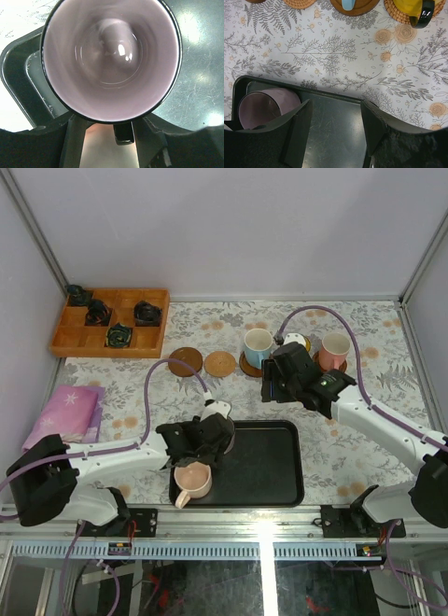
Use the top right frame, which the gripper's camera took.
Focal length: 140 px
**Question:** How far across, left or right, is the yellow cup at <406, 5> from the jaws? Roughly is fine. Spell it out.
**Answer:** right eleven centimetres

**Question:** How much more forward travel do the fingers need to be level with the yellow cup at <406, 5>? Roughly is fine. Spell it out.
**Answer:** fifteen centimetres

